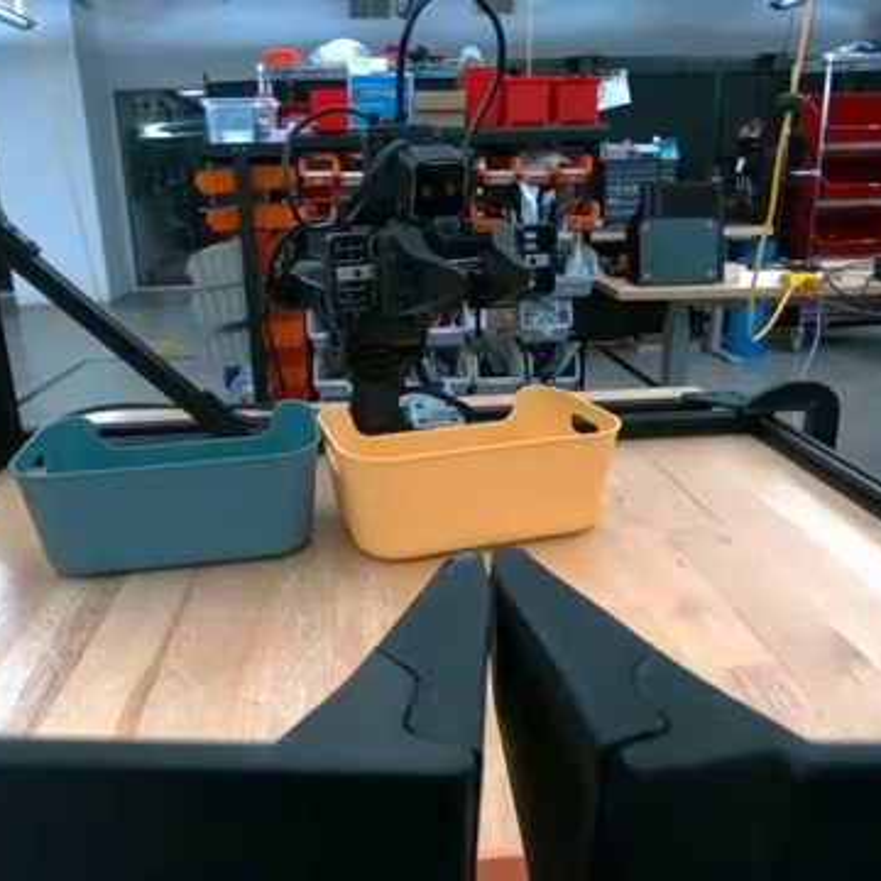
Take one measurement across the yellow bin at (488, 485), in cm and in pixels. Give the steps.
Actual size: about 18.9 cm
Edge pixels: (335, 486), (610, 458)
Apparent size = sqrt((610 - 335)^2 + (486 - 458)^2) = 276 px
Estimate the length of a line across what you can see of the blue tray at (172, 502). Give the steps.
Actual size: about 18.5 cm
Edge pixels: (25, 501), (313, 479)
Apparent size = sqrt((313 - 25)^2 + (501 - 479)^2) = 289 px
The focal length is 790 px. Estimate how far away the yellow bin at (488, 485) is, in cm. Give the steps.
Depth = focal length * actual size / apparent size = 790 * 18.9 / 276 = 54.1 cm
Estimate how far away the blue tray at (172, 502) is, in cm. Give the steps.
Depth = focal length * actual size / apparent size = 790 * 18.5 / 289 = 50.6 cm
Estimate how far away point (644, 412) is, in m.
0.815
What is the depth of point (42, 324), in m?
4.887
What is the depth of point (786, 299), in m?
2.308
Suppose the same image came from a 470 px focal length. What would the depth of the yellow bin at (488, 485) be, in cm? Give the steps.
Depth = focal length * actual size / apparent size = 470 * 18.9 / 276 = 32.2 cm
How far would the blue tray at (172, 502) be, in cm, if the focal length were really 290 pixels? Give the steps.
Depth = focal length * actual size / apparent size = 290 * 18.5 / 289 = 18.6 cm
